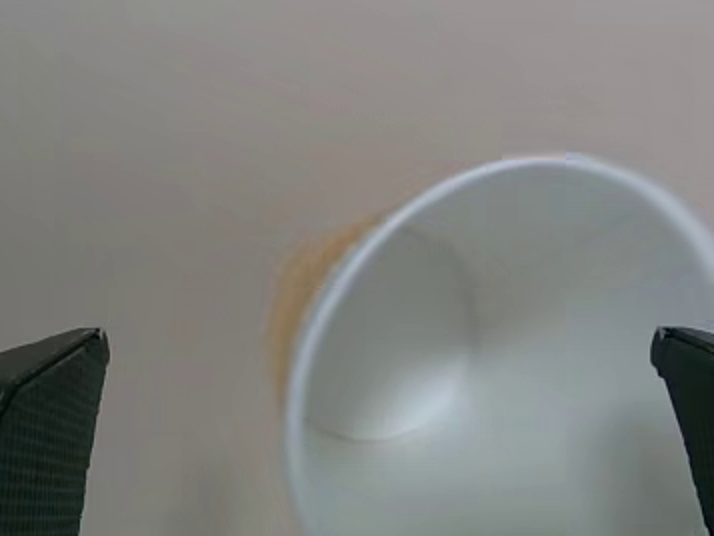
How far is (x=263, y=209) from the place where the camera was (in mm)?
190

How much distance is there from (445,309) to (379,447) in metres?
0.036

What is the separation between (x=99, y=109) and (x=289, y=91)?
0.045 metres

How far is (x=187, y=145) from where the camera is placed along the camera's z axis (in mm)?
184

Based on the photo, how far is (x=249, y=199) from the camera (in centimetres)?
18.9

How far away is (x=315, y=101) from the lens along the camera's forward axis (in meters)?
0.192

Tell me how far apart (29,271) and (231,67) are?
67 millimetres

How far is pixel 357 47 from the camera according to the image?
0.193m

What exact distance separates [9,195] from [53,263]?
18mm

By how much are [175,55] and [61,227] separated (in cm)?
4.8

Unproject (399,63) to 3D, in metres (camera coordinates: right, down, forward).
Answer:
(0.010, -0.051, 0.196)

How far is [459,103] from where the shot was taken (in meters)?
0.201

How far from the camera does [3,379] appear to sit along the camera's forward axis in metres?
0.074

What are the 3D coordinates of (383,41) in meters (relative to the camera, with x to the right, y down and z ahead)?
(0.006, -0.056, 0.195)

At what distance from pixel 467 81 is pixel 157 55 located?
7.7cm

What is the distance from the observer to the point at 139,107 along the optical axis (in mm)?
180

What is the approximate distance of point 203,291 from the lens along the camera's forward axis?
0.186m

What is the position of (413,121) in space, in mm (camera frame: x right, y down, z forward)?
(14, -37, 198)
